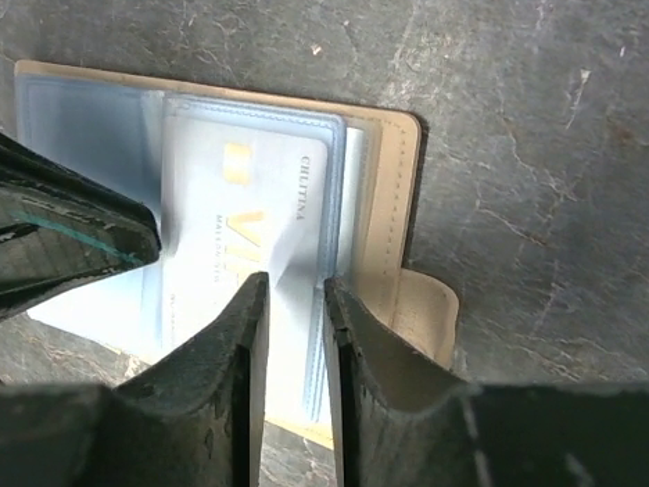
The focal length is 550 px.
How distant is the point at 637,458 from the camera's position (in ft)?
0.107

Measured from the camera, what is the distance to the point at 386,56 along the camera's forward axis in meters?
0.135

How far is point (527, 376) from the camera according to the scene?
139 mm

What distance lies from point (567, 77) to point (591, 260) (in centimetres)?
4.1

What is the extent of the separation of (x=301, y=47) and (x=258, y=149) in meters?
0.030

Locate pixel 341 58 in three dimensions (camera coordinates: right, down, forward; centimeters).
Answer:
(0.5, -4.8, 14.1)

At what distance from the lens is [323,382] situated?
0.163m

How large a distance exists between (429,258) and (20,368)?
0.708 feet

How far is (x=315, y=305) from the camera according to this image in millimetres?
158

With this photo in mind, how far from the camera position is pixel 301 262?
15.6 centimetres

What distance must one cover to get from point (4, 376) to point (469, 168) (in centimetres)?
25.1

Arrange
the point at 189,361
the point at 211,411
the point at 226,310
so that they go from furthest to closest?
the point at 226,310 > the point at 189,361 > the point at 211,411

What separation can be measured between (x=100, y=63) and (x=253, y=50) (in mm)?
65

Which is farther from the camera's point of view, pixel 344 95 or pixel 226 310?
pixel 344 95

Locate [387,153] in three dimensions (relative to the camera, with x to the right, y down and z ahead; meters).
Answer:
(0.016, -0.023, 0.139)

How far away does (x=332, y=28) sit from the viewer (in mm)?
140

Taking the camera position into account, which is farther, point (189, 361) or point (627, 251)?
point (627, 251)

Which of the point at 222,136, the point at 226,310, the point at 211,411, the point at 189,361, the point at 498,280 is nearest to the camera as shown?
the point at 211,411

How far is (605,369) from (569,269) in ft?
0.082

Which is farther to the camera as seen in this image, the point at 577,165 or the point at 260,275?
the point at 260,275

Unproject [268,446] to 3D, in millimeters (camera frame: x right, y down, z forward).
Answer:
(-19, 70, 189)

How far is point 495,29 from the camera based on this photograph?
12.2 centimetres

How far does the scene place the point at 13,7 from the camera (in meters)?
0.198
